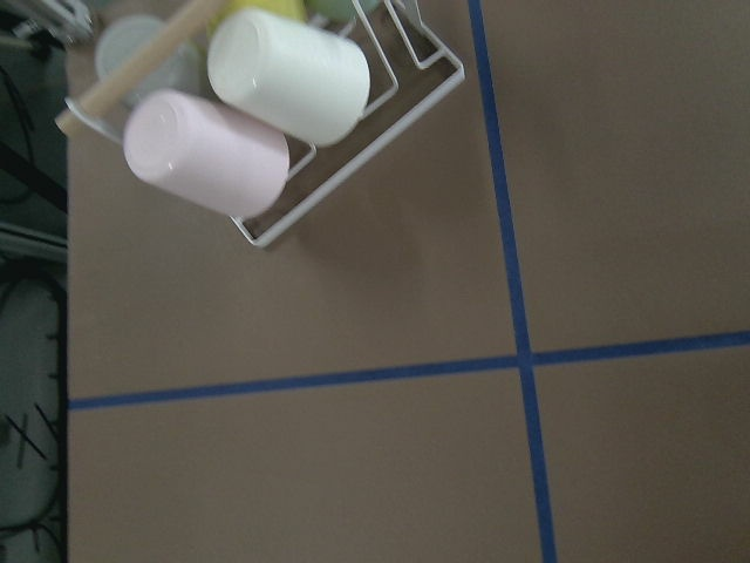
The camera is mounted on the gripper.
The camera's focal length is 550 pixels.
- width (the cup at x=193, y=147) (meters): 0.061
- measured depth of the cup at x=193, y=147 (meters): 0.321
